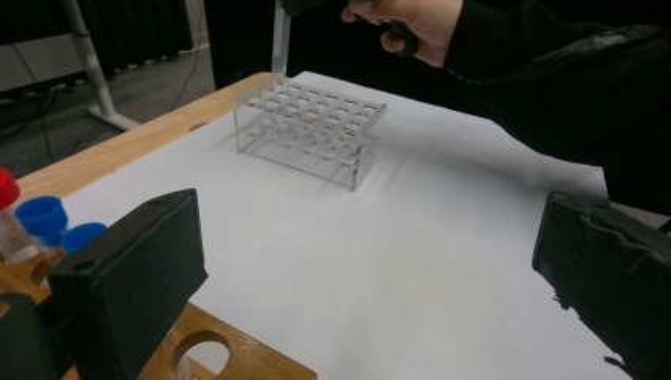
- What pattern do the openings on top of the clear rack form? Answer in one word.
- Grid
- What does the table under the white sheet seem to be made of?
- The table seems to be made of wood.
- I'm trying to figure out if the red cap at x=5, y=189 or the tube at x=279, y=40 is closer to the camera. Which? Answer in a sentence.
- The red cap is closer.
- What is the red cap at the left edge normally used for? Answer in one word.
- Sealing
